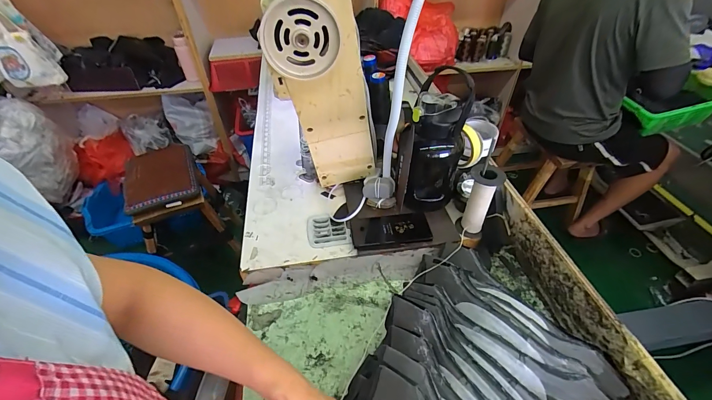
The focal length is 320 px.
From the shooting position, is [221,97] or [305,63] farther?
[221,97]

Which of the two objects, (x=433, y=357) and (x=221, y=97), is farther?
(x=221, y=97)

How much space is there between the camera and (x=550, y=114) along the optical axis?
1.254 m

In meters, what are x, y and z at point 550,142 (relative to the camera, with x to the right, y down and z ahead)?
(0.801, -0.238, 1.323)

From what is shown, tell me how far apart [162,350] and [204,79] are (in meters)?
1.528

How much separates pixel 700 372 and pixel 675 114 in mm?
1067

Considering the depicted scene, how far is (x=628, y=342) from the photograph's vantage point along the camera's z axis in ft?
1.409

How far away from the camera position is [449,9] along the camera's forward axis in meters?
1.715

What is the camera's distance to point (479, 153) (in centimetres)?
66.6

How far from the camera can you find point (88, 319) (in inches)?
8.78

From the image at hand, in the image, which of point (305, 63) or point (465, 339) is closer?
point (465, 339)

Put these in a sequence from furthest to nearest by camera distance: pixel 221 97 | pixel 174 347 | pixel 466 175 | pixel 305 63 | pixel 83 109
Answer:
pixel 83 109 → pixel 221 97 → pixel 466 175 → pixel 305 63 → pixel 174 347

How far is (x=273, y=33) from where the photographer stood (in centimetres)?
45.0

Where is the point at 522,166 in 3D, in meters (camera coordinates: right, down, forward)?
(0.899, -0.182, 1.738)

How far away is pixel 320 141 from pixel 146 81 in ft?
4.621

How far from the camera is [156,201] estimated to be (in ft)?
3.633

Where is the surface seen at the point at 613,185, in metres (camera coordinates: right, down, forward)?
(1.174, -0.067, 1.465)

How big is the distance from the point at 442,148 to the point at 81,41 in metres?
2.109

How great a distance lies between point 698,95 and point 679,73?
36.8cm

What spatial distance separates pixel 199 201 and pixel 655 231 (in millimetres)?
2165

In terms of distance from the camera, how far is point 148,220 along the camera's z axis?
3.735ft

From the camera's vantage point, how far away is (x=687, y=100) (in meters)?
1.262

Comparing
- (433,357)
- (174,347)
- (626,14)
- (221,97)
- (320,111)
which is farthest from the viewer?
(221,97)
